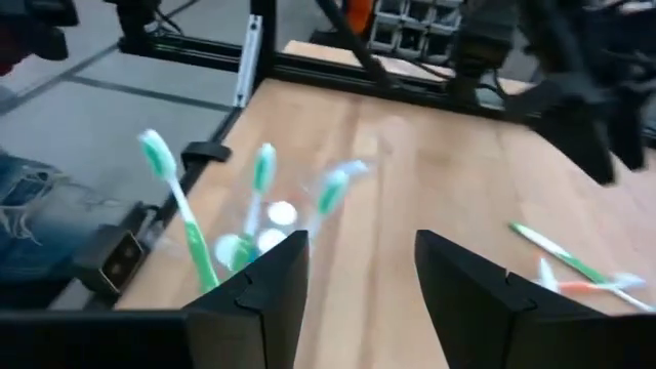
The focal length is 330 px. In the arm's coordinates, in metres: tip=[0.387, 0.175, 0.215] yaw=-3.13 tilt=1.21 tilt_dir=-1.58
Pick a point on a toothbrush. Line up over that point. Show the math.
Toothbrush: pixel (154, 145)
Going straight down, the gripper lands: below the picture
Gap right in the picture ≈ -0.118 m
Gap up in the picture ≈ 0.102 m
Picture right, in the arm's axes = (cos(yaw), sin(yaw)) = (cos(-3.13), sin(-3.13)) = (-1.000, -0.012)
Picture up, in the arm's axes = (-sin(yaw), cos(yaw)) = (0.012, -1.000)
Move = gap right × picture right + gap up × picture up = -0.118 × (-1.000, -0.012) + 0.102 × (0.012, -1.000) = (0.119, -0.101) m
Goal = tip + move = (0.387, 0.175) + (0.119, -0.101) = (0.506, 0.074) m
Length of the move = √(0.119² + (-0.101)²) = 0.156 m
Lined up to begin with (within 0.02 m)? 0.156 ≥ 0.02, so no
